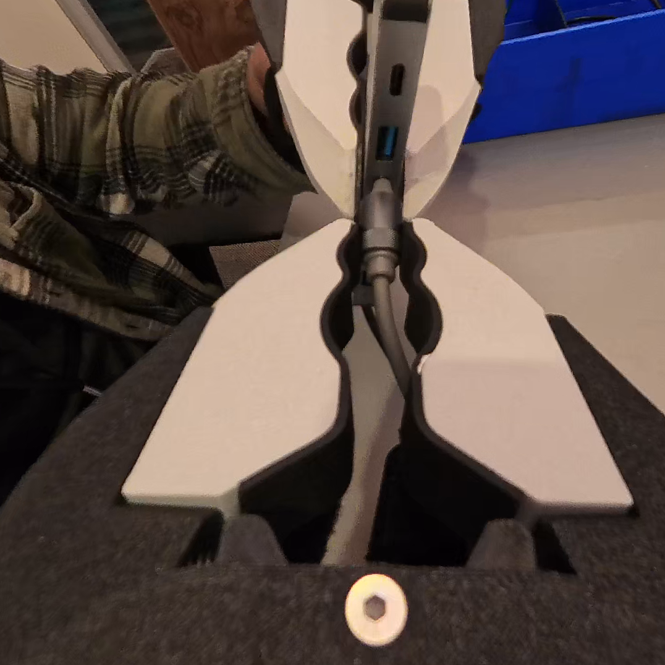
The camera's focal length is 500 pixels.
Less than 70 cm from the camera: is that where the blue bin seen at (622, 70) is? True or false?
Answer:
True
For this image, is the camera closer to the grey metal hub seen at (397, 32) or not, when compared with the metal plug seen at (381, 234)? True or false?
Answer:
True
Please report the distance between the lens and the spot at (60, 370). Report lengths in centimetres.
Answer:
Around 40.2 cm
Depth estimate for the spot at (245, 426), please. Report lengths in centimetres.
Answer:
Around 7.6 cm
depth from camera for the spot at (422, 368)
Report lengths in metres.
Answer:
Around 0.083 m
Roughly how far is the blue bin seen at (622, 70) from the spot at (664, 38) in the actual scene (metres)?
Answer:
Around 0.034 m
